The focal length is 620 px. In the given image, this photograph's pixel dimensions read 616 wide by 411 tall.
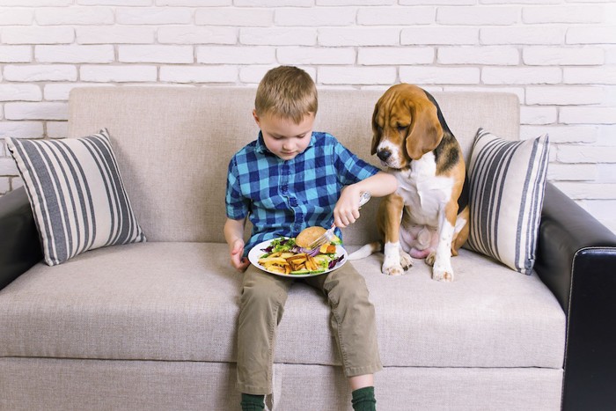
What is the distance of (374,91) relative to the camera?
252 centimetres

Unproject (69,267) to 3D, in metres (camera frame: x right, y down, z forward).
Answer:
(-0.82, 0.21, 2.11)

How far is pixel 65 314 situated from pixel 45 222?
42cm

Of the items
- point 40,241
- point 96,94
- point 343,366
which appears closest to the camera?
point 343,366

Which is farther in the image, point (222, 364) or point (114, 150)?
point (114, 150)

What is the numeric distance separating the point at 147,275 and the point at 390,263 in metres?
0.82

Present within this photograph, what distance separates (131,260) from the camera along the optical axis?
2189 millimetres

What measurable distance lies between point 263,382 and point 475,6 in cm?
192

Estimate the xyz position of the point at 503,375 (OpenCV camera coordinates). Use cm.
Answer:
(58, 50, 182)

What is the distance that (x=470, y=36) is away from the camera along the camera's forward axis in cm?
277

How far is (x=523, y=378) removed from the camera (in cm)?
182

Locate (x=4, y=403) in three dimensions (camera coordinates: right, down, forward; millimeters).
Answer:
(-932, 609, 1895)

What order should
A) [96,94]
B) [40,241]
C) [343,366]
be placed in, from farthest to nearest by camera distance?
[96,94]
[40,241]
[343,366]

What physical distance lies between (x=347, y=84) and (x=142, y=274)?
52.4 inches

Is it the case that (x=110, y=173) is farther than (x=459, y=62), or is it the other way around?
(x=459, y=62)

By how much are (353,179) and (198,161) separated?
69cm

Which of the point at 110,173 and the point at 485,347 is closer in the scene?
the point at 485,347

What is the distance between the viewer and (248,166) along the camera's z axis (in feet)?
6.94

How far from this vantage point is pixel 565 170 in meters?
2.89

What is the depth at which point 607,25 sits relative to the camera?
2740mm

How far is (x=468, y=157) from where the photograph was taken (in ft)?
8.03

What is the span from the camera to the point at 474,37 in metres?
2.77

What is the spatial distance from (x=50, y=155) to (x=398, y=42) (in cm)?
155
